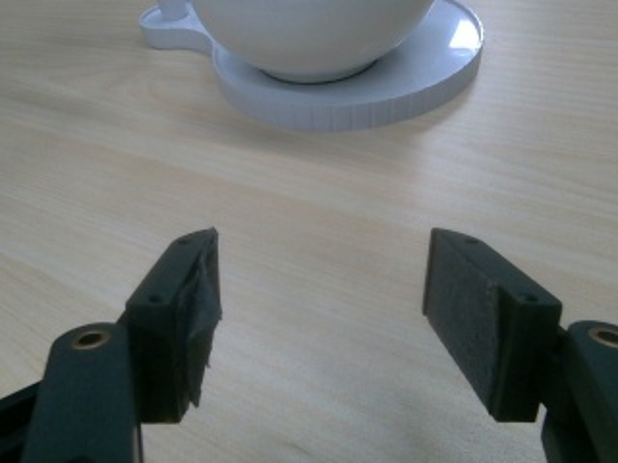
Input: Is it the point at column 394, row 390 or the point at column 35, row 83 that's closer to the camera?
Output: point at column 394, row 390
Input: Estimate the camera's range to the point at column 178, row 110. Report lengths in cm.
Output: 25.7
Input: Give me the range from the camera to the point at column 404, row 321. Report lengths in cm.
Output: 15.4
